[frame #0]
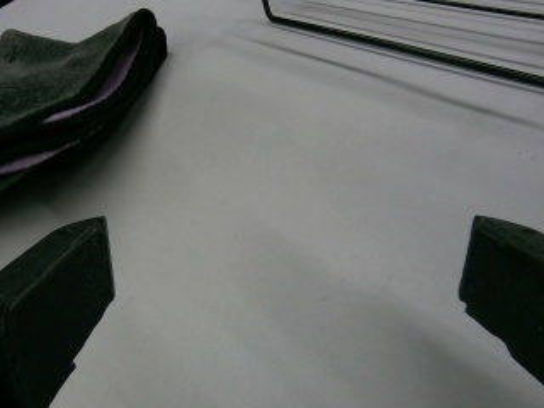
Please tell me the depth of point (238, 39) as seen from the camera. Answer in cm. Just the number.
27.6
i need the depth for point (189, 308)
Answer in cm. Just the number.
15.1
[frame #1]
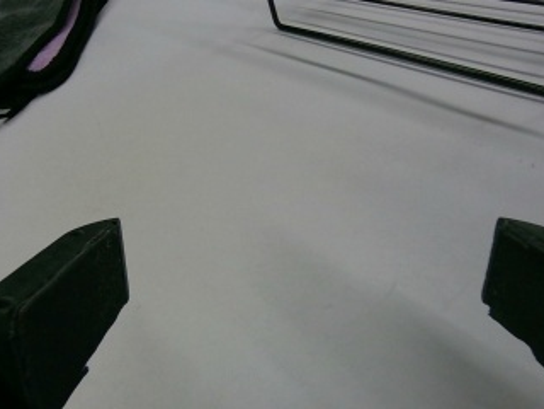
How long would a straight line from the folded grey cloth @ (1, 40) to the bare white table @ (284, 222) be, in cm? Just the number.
36.6
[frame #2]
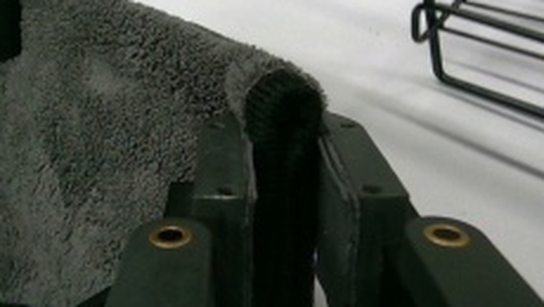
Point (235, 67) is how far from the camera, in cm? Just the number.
10.8
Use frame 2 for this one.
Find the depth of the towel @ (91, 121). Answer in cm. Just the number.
15.3
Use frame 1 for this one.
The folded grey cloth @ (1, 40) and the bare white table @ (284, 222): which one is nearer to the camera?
bare white table
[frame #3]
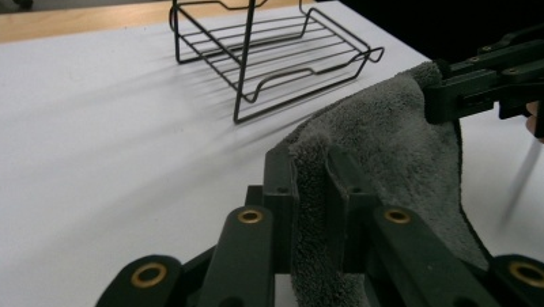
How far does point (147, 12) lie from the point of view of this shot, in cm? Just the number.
41.8
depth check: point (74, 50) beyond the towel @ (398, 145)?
yep
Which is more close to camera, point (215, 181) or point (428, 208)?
point (428, 208)
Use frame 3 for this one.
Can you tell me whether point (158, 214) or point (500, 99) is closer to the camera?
point (500, 99)
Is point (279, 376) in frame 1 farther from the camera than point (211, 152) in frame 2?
yep
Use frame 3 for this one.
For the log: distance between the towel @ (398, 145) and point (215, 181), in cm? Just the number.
13.8
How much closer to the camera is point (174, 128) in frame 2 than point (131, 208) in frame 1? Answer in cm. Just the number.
7.6
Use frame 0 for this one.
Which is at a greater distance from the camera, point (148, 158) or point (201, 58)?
point (201, 58)
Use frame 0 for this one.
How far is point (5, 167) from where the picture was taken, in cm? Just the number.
16.7
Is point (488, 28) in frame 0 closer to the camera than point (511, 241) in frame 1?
nope
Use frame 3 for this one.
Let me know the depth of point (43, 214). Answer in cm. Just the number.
18.8
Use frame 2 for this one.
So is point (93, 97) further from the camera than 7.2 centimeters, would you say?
yep
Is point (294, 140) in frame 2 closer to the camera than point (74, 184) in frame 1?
yep
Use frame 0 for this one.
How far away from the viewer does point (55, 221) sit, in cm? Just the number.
20.0
